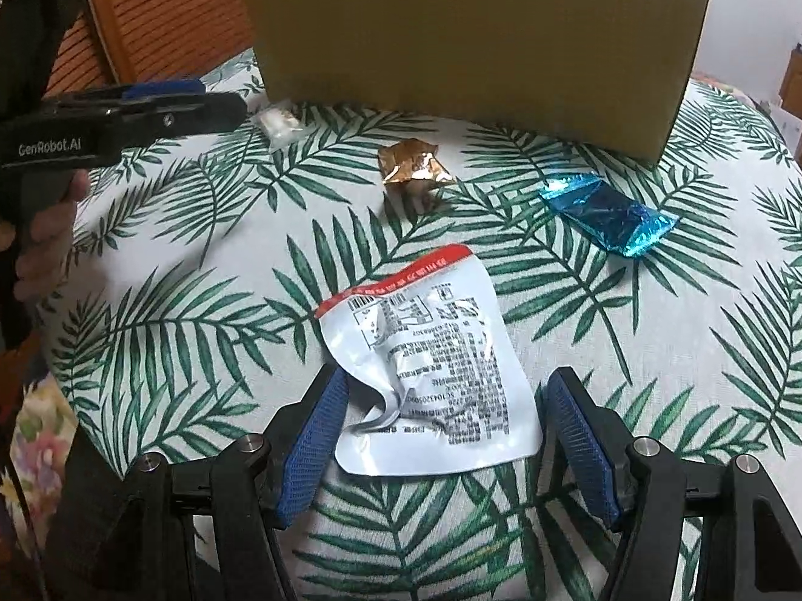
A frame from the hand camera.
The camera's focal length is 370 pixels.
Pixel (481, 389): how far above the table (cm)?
It's 1.6 cm up.
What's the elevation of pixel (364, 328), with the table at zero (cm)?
Its height is 1.9 cm.
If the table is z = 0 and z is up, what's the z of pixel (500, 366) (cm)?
Its height is 1.5 cm.
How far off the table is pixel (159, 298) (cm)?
Its height is 0.0 cm.
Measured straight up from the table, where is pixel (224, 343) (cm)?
It's 0.0 cm up.
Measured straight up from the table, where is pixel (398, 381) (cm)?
Its height is 2.1 cm.
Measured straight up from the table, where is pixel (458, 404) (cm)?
Its height is 1.6 cm.
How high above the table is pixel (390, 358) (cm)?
It's 2.1 cm up.
